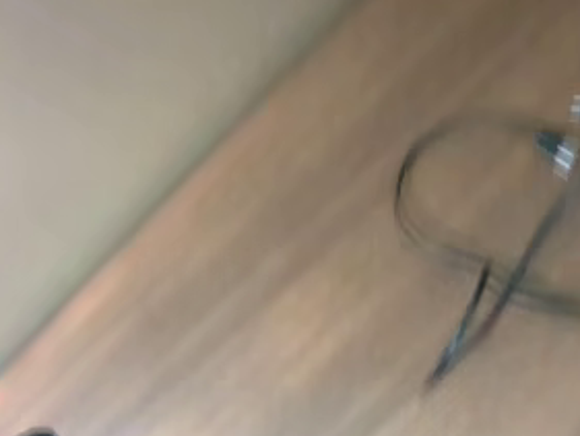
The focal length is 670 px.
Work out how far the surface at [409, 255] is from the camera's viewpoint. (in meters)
That's 0.448 m.

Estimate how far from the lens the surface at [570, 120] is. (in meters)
It's 0.432 m away.

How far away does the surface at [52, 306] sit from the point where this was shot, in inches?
It's roughly 21.7 in from the lens.

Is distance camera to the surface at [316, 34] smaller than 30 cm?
No

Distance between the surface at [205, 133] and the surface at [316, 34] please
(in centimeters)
11.8 cm or so.

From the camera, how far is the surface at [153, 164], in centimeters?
That's 52.6 cm.

